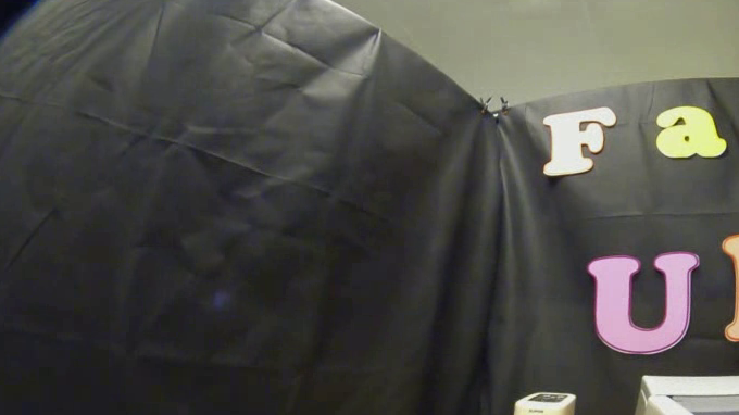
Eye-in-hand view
Question: Out of the spot at column 390, row 129 and the spot at column 193, row 100, which is closer in?
Answer: The spot at column 193, row 100.

Question: Out of the spot at column 380, row 227 and the spot at column 202, row 205, which is closer in?
Answer: The spot at column 202, row 205.

Question: Out of the spot at column 185, row 354 and the spot at column 325, row 89, which is closer in?
Answer: The spot at column 185, row 354.

Question: Along the viewing direction, how far away is the spot at column 300, row 412, in cm?
Answer: 47.4 centimetres.

